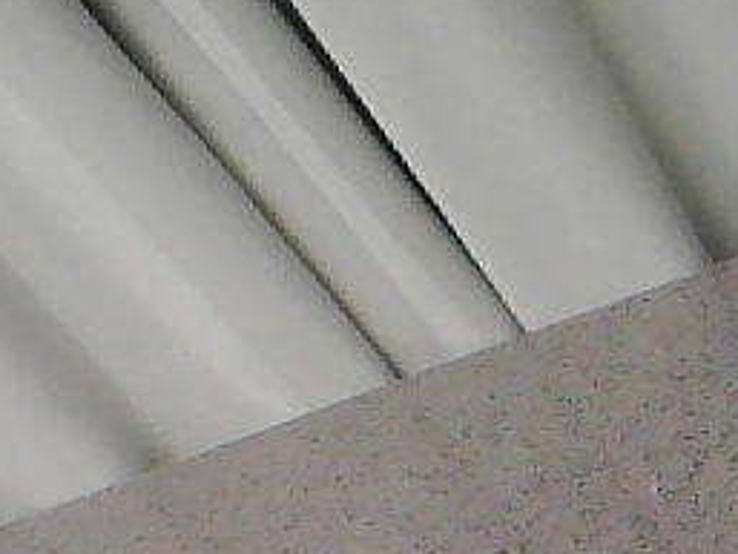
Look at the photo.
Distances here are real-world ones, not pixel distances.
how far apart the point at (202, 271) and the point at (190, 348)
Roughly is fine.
Just about 6 cm.
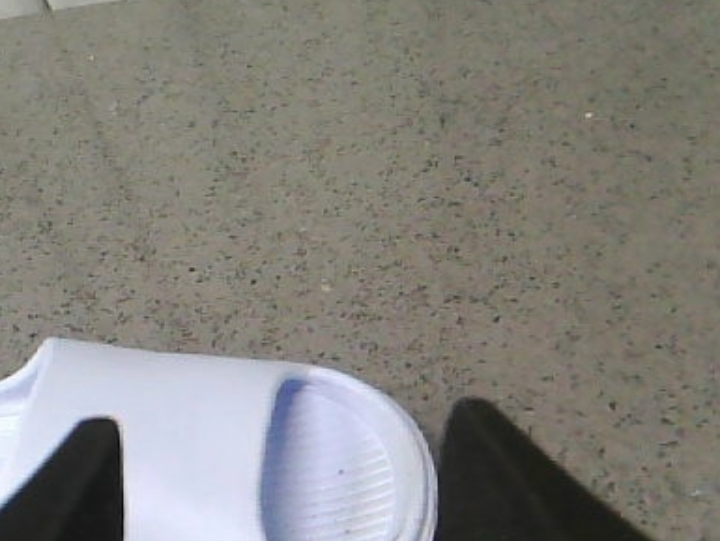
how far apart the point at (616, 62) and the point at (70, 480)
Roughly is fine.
Just about 41 cm.
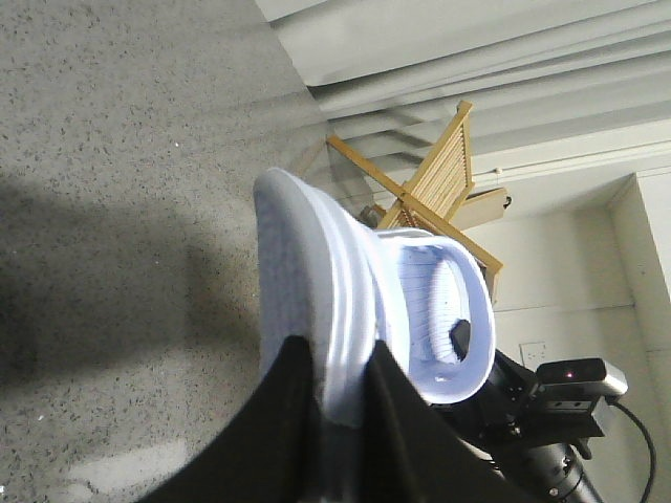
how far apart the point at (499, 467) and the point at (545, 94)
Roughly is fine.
Just about 84 cm.
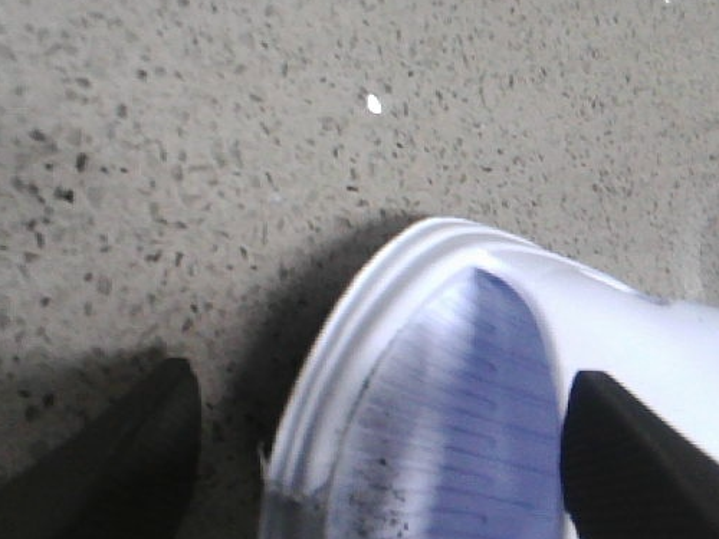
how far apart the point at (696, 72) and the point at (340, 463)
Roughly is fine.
Just about 24 cm.
